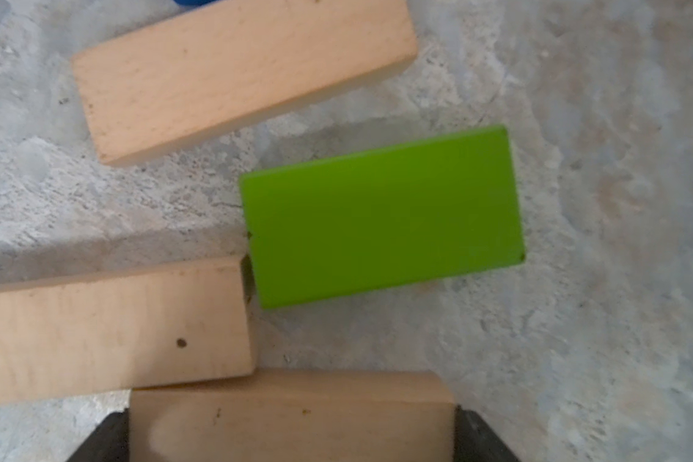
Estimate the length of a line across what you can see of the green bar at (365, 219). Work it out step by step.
Physical size ~ 6.0 cm
Endpoints: (249, 241), (515, 193)
Size in the image = sqrt((515 - 249)**2 + (241 - 193)**2) = 270 px
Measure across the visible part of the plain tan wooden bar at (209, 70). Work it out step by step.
Physical size ~ 7.6 cm
Endpoints: (85, 114), (405, 2)
Size in the image = sqrt((405 - 85)**2 + (114 - 2)**2) = 339 px
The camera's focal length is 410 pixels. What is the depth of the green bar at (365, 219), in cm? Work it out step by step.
Depth = focal length * physical size / size in the image = 410 * 6.0 / 270 = 9.1 cm
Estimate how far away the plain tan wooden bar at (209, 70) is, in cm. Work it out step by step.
Depth = focal length * physical size / size in the image = 410 * 7.6 / 339 = 9.2 cm
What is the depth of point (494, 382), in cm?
10.7
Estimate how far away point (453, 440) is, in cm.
9.0
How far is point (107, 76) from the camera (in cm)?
9.4
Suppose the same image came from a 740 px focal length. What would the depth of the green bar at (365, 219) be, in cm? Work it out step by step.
Depth = focal length * physical size / size in the image = 740 * 6.0 / 270 = 16.4 cm
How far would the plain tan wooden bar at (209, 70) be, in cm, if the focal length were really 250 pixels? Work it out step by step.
Depth = focal length * physical size / size in the image = 250 * 7.6 / 339 = 5.6 cm
